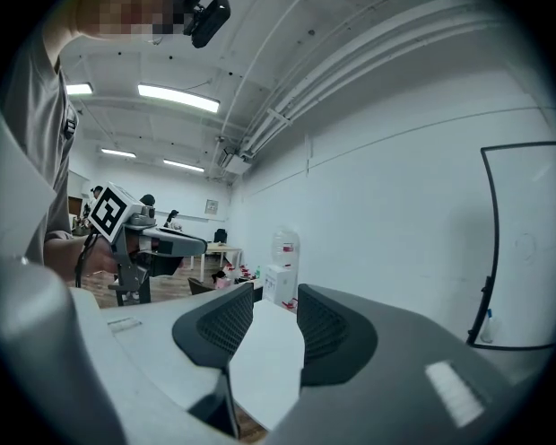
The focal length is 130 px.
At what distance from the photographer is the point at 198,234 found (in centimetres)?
453.5

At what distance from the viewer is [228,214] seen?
4.98m

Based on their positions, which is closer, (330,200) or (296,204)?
(330,200)

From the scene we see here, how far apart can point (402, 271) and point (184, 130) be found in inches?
170.95

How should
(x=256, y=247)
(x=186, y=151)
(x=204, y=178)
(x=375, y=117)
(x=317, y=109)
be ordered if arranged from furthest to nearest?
(x=204, y=178), (x=186, y=151), (x=256, y=247), (x=317, y=109), (x=375, y=117)

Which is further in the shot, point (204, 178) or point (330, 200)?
point (204, 178)

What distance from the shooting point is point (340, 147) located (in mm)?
1240

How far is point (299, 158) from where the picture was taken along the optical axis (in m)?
1.80

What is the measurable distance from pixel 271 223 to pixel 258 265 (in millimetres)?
828

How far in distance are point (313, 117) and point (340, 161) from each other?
1.00 metres

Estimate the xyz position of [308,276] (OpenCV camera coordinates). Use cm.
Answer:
(33.8, 59.6, 141.2)

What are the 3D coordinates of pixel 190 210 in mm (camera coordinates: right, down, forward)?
(-3078, -419, 4299)

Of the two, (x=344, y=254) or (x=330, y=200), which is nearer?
(x=344, y=254)

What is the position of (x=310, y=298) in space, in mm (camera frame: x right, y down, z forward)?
(22, 52, 84)

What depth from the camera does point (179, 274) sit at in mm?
2612

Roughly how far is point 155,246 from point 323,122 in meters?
2.03

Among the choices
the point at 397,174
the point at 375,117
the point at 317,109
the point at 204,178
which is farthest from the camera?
the point at 204,178

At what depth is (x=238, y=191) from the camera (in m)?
4.22

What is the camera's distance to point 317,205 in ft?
4.75

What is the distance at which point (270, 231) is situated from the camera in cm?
223.7

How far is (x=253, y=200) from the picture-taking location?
3039 mm

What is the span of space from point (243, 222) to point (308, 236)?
228.7cm

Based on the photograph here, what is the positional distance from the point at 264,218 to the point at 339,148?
168.4 cm
